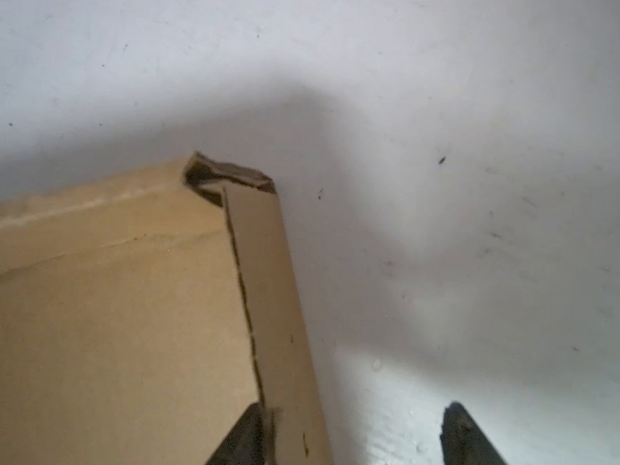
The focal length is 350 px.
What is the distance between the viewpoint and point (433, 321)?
4.74 inches

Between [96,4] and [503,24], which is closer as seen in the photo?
[503,24]

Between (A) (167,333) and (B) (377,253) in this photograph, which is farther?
(A) (167,333)

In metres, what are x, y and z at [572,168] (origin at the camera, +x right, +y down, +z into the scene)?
(0.089, -0.020, 0.106)

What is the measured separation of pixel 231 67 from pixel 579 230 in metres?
0.13

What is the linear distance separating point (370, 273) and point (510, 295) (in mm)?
49

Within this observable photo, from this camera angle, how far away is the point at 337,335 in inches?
5.10

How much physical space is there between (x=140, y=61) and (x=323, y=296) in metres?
0.11

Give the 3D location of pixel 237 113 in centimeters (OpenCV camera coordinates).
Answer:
(-2.5, -4.1, 13.2)

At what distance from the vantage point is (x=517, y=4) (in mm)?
108

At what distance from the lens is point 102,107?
0.14 meters

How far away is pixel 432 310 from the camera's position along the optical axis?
0.395ft

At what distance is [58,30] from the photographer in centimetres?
14.8

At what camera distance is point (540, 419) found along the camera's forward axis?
0.371 ft

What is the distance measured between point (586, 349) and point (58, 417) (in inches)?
7.97

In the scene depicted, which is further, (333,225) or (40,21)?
(40,21)

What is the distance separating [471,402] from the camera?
0.389 feet

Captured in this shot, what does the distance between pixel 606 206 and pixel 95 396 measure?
0.20 meters

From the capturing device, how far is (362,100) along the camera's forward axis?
12.1 cm

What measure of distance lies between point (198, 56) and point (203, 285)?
0.08 m

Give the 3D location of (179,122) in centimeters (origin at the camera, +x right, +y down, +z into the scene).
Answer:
(-4.8, -3.9, 13.7)
